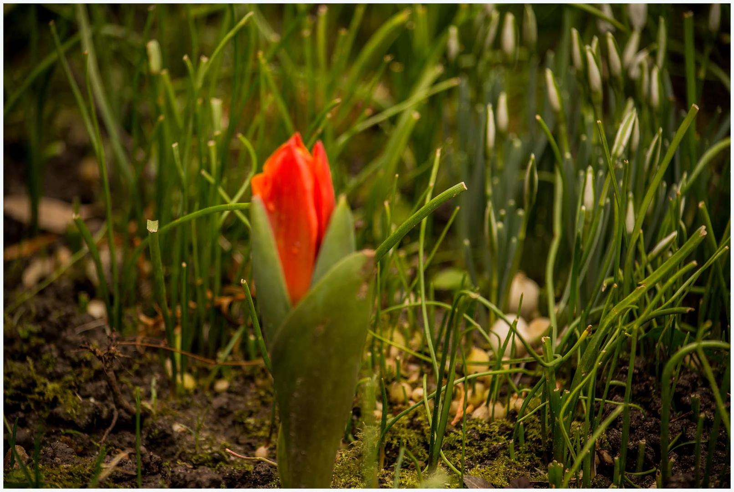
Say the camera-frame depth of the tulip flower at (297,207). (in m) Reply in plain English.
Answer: Maybe 0.265 meters.
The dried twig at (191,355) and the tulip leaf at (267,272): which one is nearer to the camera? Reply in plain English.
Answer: It's the tulip leaf.
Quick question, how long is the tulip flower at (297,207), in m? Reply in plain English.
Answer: It comes to about 0.046 meters.
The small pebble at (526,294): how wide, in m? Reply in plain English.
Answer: I'd say 0.012 meters.
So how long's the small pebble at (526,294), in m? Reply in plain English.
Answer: Somewhere around 0.019 meters.
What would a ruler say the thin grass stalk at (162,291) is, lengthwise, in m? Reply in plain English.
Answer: I'd guess 0.059 meters.
